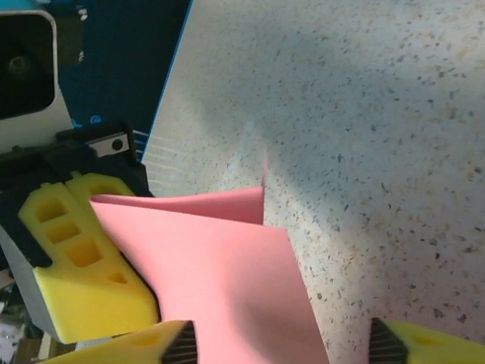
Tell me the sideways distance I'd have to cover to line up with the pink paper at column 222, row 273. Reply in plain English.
The side-to-side move that centers the gripper on the pink paper at column 222, row 273 is 0.6 in left.
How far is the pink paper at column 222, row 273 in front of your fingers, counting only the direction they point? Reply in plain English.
The fingertips would draw level with the pink paper at column 222, row 273 after a forward move of 0.5 in.
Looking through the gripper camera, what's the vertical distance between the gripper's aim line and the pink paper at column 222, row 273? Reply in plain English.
In the eye-in-hand camera, the up/down gap between the gripper's aim and the pink paper at column 222, row 273 is 0.4 in up.
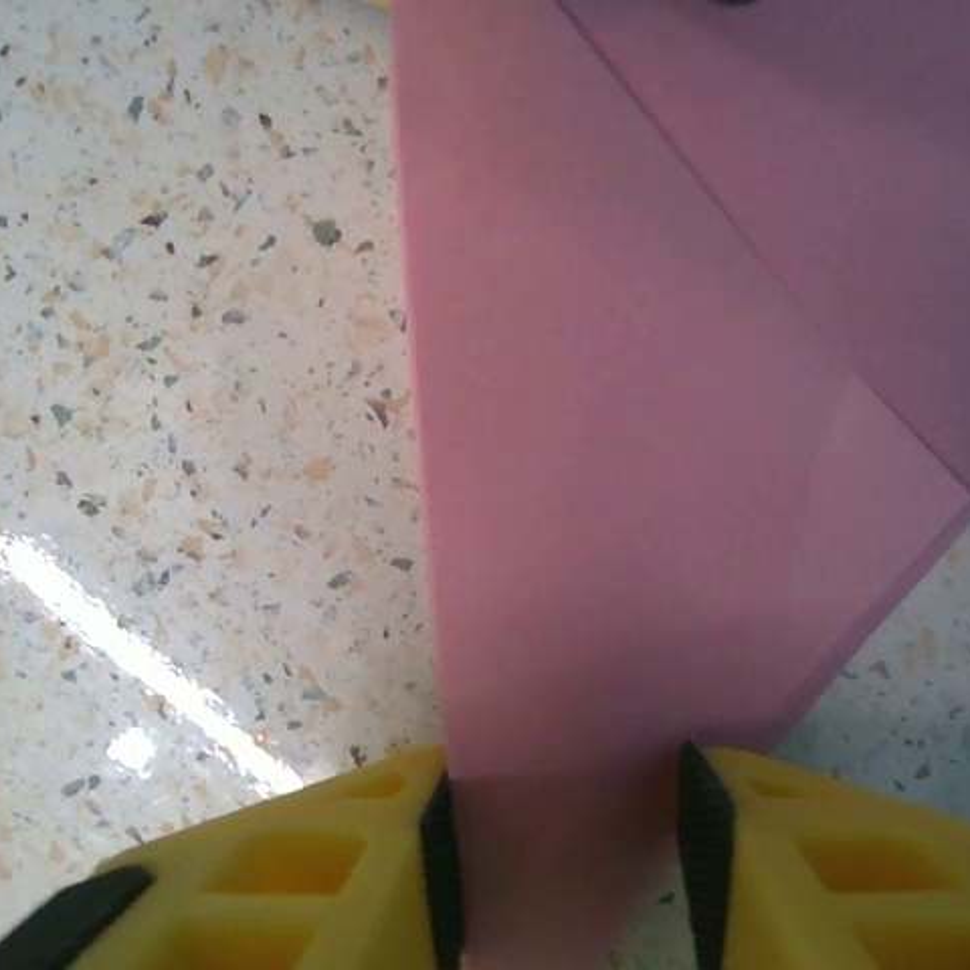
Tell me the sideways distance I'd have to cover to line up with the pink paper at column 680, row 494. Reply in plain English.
The side-to-side move that centers the gripper on the pink paper at column 680, row 494 is 0.5 in right.
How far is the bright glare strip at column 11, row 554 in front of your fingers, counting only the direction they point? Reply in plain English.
The fingertips would draw level with the bright glare strip at column 11, row 554 after a forward move of 0.7 in.
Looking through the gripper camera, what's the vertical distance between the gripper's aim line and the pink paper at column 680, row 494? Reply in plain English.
In the eye-in-hand camera, the up/down gap between the gripper's aim and the pink paper at column 680, row 494 is 1.2 in up.
